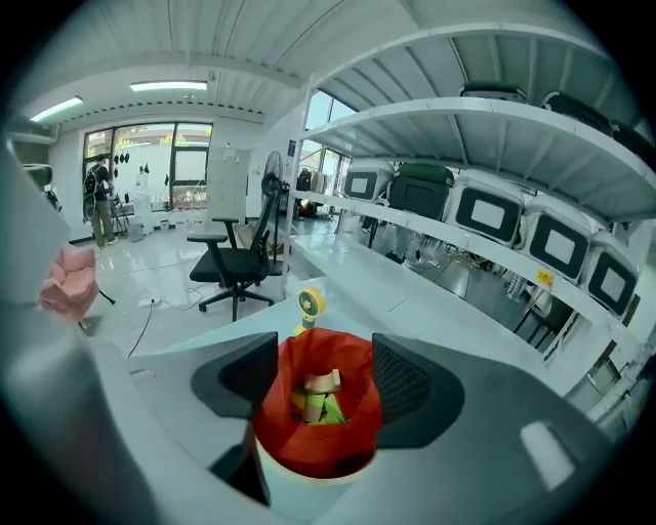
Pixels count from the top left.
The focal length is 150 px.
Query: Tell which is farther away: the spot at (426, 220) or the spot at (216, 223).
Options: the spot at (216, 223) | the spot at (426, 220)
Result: the spot at (216, 223)
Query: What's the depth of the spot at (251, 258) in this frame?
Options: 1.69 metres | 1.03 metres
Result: 1.03 metres
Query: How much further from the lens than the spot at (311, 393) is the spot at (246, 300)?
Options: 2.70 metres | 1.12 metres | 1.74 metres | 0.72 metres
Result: 1.12 metres
